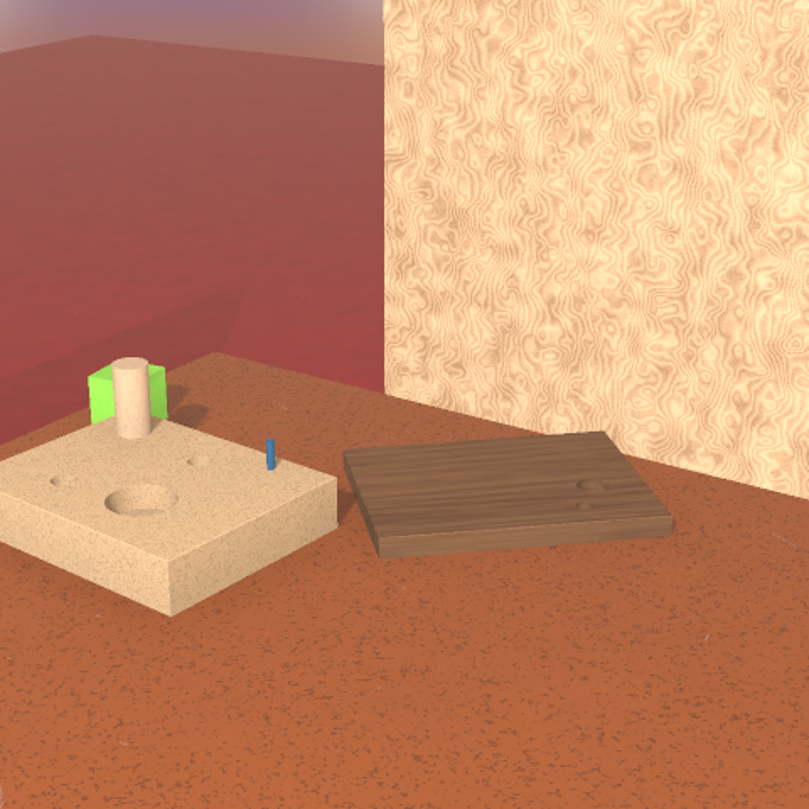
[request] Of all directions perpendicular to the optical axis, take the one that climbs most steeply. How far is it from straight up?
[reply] 22°.
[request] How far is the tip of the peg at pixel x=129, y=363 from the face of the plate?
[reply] 4.6 cm.
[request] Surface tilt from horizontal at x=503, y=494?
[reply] 0°.
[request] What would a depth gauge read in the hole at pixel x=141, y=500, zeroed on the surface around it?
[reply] 1.5 cm.
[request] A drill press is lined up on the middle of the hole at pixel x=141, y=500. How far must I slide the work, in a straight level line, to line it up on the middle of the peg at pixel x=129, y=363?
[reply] 10.4 cm.
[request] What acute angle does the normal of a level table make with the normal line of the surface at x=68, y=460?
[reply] 0°.
